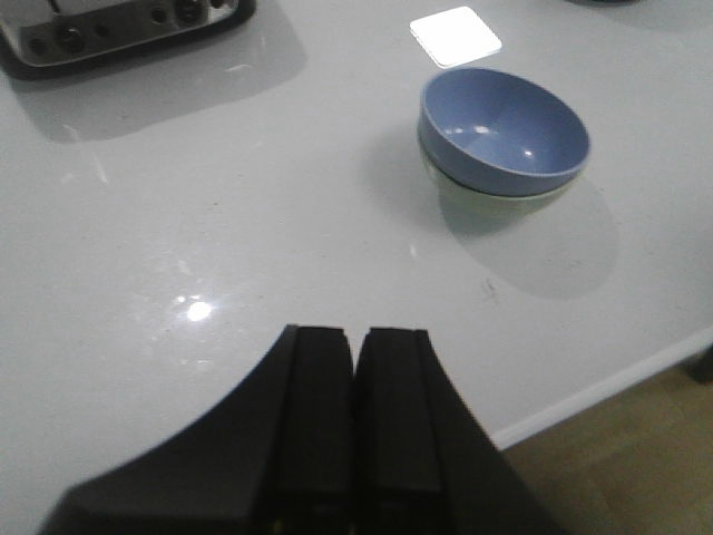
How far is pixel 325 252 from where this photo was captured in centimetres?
44.0

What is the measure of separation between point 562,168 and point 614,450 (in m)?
0.879

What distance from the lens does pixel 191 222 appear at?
1.511ft

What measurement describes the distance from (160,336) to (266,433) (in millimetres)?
353

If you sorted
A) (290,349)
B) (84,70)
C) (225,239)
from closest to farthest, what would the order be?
(290,349)
(225,239)
(84,70)

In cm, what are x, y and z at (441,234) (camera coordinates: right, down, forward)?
(6.9, -0.7, 44.7)

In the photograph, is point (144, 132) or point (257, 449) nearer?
point (257, 449)

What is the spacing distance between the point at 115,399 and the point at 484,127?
1.190ft

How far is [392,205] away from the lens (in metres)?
0.465

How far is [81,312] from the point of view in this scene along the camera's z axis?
1.360 feet

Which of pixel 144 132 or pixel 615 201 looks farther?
pixel 144 132

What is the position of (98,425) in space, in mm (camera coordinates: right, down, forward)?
(-172, 121, 366)

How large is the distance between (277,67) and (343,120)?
10.7 cm

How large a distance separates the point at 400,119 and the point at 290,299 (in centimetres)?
21.4

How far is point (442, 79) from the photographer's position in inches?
17.51

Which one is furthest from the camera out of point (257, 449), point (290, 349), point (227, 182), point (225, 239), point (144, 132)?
point (144, 132)

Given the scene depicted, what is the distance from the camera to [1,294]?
42.5 cm

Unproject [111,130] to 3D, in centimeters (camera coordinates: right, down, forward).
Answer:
(-23.3, -10.6, 52.3)

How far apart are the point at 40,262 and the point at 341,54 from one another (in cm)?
35.0

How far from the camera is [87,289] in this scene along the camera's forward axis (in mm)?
426

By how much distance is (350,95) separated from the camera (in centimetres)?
54.5

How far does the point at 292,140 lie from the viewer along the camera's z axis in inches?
20.10

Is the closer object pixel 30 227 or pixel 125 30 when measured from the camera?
pixel 30 227
